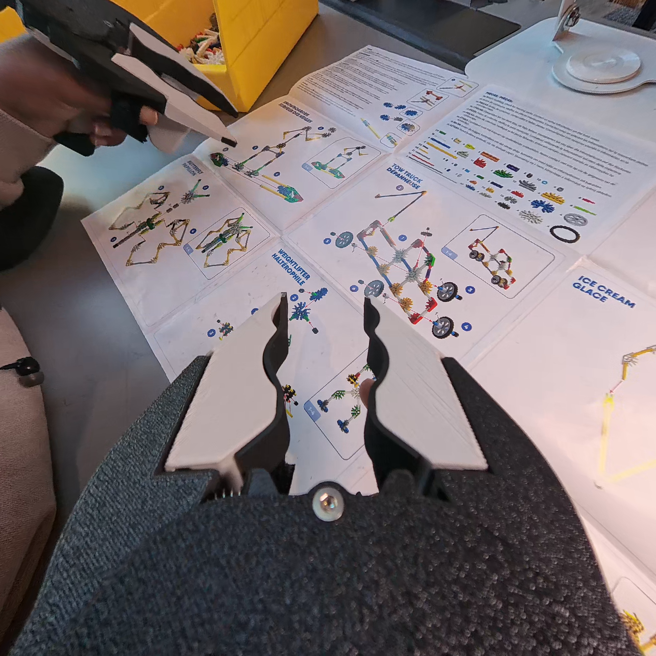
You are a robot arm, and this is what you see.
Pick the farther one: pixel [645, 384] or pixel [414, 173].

Pixel [414, 173]

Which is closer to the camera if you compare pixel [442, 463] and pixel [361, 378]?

Pixel [442, 463]

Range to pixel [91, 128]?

26.6 centimetres

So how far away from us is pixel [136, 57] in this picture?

24.9 centimetres

